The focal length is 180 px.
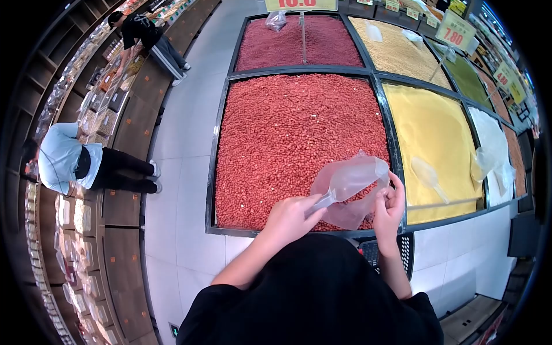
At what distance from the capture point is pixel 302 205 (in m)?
0.350

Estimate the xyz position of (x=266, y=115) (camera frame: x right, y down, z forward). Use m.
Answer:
(-0.039, -0.233, 0.698)

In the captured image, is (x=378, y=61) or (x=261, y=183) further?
(x=378, y=61)

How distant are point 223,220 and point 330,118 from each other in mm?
597

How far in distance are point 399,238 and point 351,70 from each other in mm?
1092

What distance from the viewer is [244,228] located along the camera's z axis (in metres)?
0.682

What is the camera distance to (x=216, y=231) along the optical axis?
25.94 inches

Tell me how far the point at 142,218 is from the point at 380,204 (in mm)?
2179

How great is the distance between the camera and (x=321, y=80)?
2.513 feet

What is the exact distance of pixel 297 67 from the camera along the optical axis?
0.822m

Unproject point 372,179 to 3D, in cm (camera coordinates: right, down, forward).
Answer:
(22.2, 1.4, 36.9)

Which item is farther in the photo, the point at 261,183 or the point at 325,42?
the point at 325,42

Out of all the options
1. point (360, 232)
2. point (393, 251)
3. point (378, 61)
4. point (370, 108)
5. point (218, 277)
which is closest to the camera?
point (393, 251)

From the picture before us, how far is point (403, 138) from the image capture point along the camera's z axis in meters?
0.650

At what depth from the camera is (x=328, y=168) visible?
42.1cm

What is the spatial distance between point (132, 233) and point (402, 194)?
241.9 cm

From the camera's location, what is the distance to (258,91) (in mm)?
784

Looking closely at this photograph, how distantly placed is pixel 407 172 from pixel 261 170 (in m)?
0.627

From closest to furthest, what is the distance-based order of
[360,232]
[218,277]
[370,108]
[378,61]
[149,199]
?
[218,277] < [360,232] < [370,108] < [378,61] < [149,199]

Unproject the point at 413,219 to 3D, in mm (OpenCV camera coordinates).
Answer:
(641, 212, 628)

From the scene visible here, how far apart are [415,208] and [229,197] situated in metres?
0.822

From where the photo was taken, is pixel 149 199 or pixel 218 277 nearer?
pixel 218 277

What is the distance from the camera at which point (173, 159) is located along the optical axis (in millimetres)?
1734
